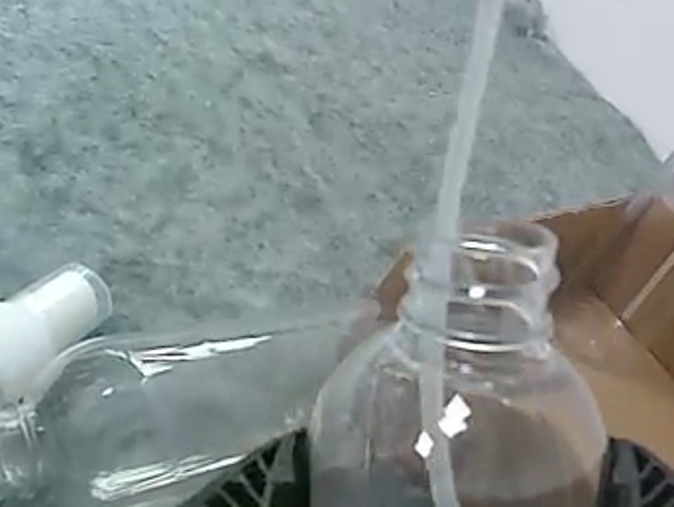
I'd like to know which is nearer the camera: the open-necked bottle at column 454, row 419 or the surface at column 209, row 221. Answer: the open-necked bottle at column 454, row 419
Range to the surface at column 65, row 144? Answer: 29.4 cm
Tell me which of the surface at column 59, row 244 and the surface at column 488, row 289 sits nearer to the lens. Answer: the surface at column 488, row 289
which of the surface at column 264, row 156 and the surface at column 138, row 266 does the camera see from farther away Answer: the surface at column 264, row 156
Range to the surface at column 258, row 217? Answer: 31.3 cm
